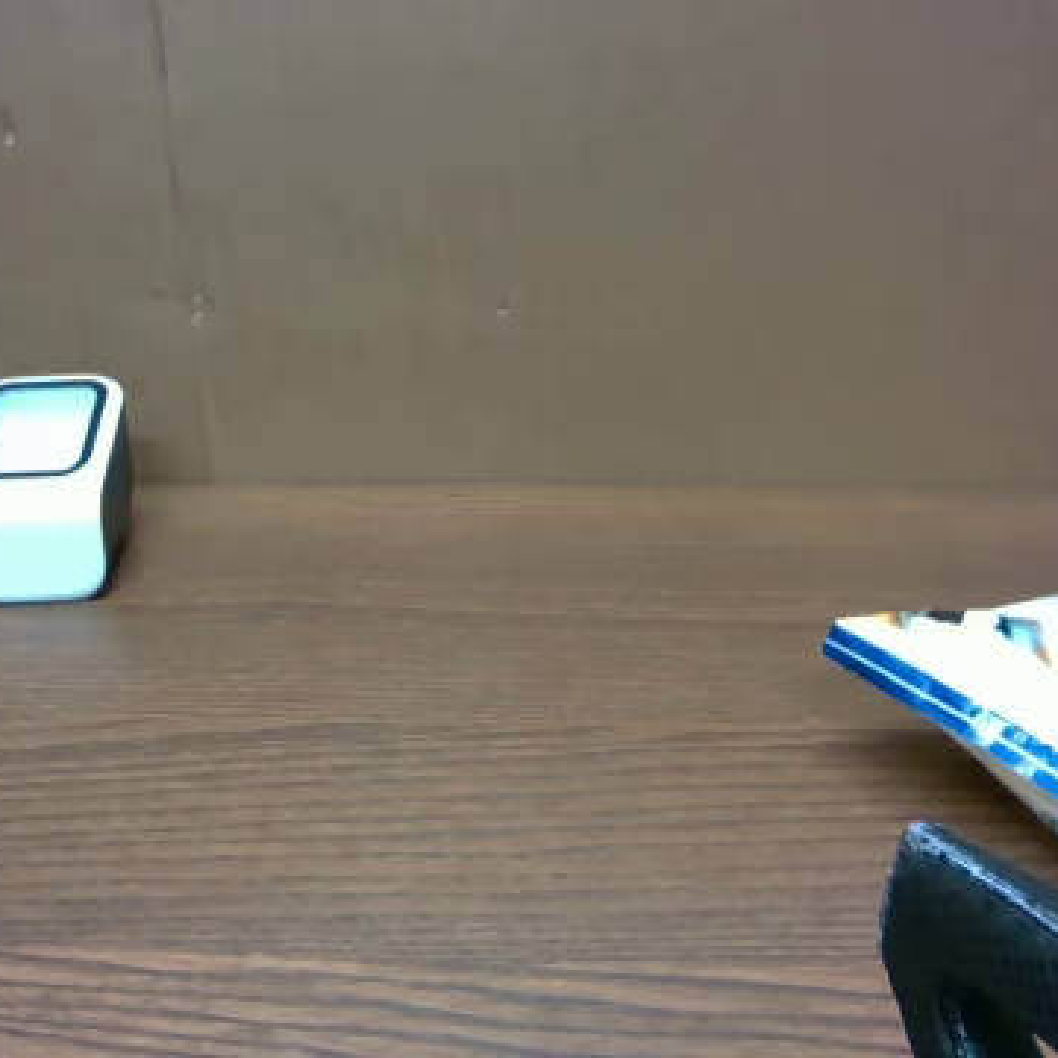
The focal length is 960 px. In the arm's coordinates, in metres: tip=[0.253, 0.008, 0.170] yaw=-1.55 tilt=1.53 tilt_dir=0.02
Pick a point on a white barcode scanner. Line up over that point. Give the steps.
White barcode scanner: pixel (30, 495)
Where the gripper would land: below the picture
Gap right in the picture ≈ -0.205 m
Gap up in the picture ≈ 0.375 m
Picture right, in the arm's axes = (cos(yaw), sin(yaw)) = (cos(-1.55), sin(-1.55)) = (0.021, -1.000)
Picture up, in the arm's axes = (-sin(yaw), cos(yaw)) = (1.000, 0.021)
Move = gap right · picture right + gap up · picture up = -0.205 · (0.021, -1.000) + 0.375 · (1.000, 0.021) = (0.371, 0.213) m
Goal = tip + move = (0.253, 0.008) + (0.371, 0.213) = (0.624, 0.221) m
Distance to move = √(0.371² + 0.213²) = 0.428 m
Lined up to begin with (within 0.02 m)? 0.428 ≥ 0.02, so no
